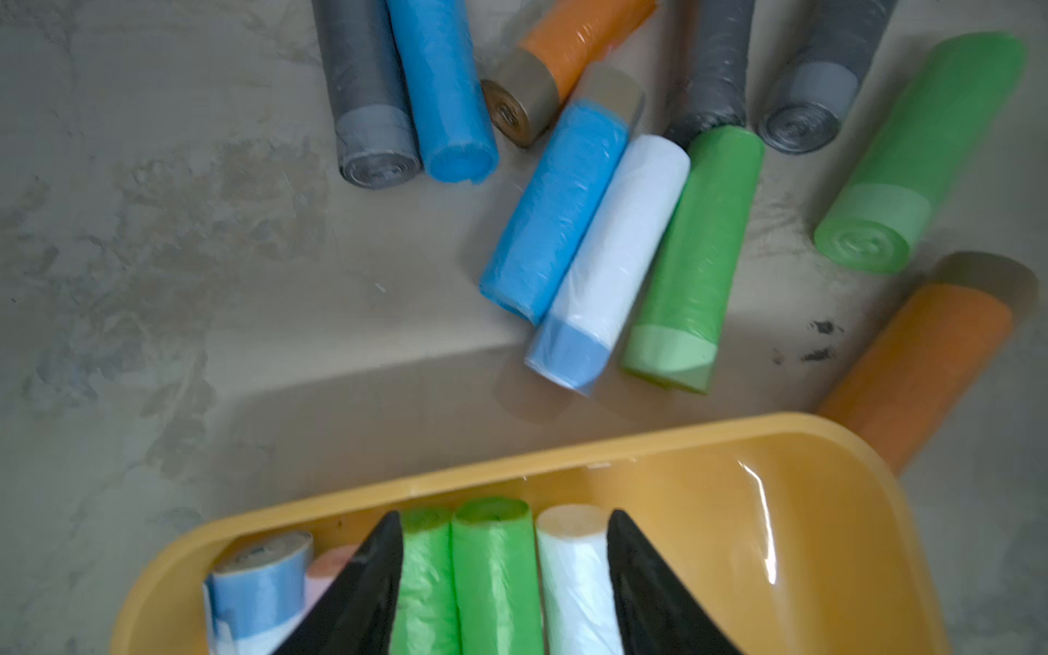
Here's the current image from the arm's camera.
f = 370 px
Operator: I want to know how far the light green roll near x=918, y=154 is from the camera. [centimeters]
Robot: About 21.6 centimeters
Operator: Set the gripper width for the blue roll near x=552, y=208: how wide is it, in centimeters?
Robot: About 4.2 centimeters
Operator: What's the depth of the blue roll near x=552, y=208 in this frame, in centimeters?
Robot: About 21.0 centimeters
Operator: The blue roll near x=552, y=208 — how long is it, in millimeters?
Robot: About 149 millimeters
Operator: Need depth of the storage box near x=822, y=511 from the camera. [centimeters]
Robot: About 20.2 centimeters
